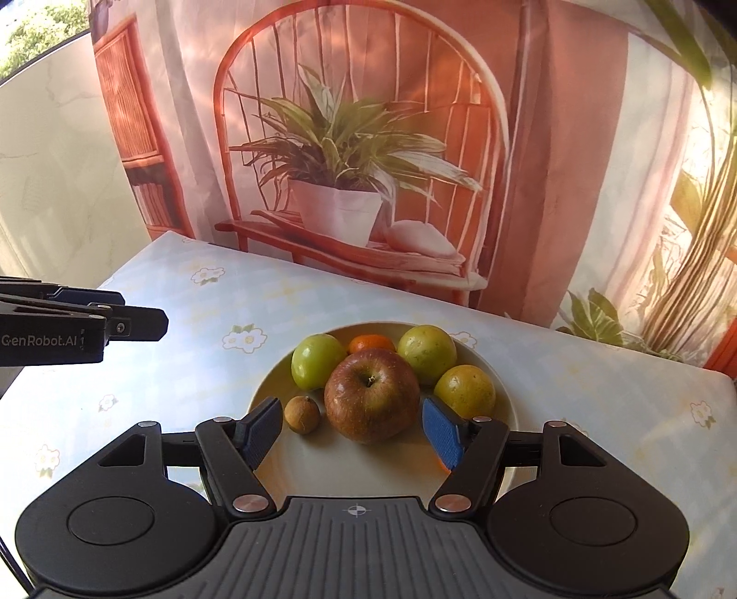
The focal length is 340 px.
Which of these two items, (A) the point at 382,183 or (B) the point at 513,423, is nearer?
(B) the point at 513,423

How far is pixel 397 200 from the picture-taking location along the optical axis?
0.400 meters

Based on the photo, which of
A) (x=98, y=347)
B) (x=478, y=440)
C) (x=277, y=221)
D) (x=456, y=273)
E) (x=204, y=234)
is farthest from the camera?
(x=204, y=234)

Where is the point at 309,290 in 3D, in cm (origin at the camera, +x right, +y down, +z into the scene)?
(-4.8, -3.6, 38.1)

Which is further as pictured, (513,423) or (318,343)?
(318,343)

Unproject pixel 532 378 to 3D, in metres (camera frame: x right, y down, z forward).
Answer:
(0.161, 0.050, 0.276)

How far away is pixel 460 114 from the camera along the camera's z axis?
29.5 cm

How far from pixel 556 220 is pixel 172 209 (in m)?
0.651

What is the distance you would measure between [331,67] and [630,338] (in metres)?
0.524

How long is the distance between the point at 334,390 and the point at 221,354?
15.4cm

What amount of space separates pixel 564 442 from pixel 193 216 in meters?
0.659

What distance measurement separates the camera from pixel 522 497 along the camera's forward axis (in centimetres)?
5.5

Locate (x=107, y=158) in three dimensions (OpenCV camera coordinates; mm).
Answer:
(-659, -441, 673)

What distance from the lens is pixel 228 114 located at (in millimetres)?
404

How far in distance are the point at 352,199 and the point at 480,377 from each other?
0.292 meters

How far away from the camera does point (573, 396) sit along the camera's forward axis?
257mm

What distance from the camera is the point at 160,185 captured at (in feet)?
1.831

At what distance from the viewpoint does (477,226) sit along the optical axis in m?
0.380

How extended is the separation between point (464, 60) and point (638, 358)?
0.359 meters

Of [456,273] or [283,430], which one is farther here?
[456,273]

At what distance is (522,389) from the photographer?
0.882ft

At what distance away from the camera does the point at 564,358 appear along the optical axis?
0.288 metres

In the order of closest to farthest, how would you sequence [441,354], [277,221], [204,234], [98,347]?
1. [98,347]
2. [441,354]
3. [277,221]
4. [204,234]
